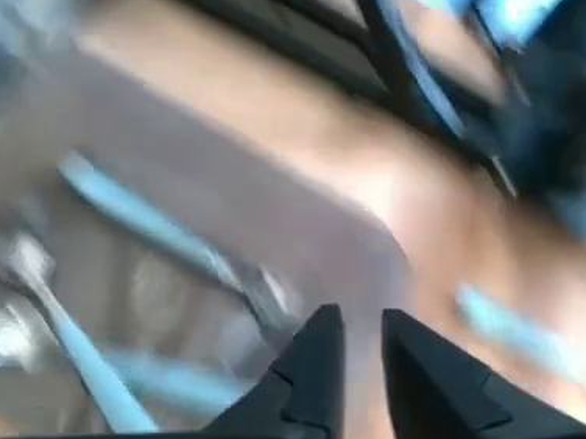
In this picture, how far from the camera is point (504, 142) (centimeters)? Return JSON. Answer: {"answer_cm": 37.4}
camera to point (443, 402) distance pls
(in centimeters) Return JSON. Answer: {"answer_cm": 6.7}
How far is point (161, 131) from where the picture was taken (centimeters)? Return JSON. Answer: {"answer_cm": 31.1}
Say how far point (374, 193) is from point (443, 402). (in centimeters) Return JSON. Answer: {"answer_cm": 28.1}
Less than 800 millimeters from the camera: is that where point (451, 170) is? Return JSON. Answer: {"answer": true}
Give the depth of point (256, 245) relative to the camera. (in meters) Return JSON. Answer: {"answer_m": 0.292}
